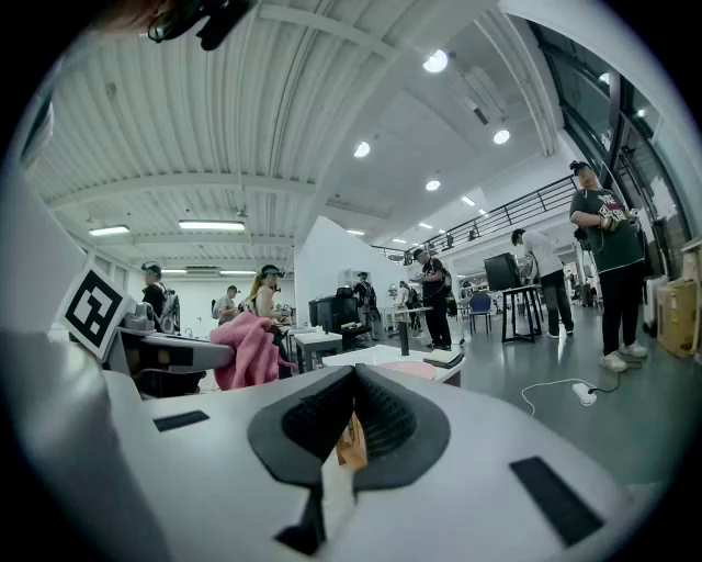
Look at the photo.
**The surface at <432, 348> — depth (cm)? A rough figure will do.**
238

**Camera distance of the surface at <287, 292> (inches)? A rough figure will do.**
170

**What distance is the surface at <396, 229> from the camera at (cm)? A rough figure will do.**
620

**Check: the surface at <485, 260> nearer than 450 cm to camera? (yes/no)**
yes

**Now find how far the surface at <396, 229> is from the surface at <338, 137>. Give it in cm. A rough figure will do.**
516

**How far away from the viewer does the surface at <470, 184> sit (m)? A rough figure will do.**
4.31

